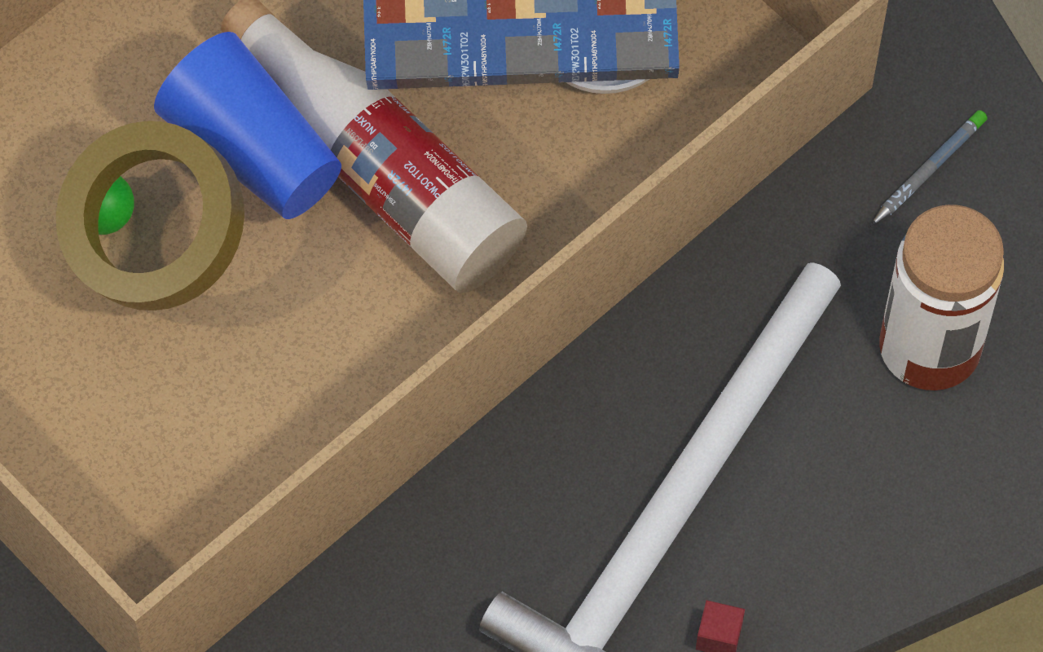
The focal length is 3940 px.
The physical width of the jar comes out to 0.2 ft.
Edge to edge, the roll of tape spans 0.4 ft.
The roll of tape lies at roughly 7.8 ft from the camera.
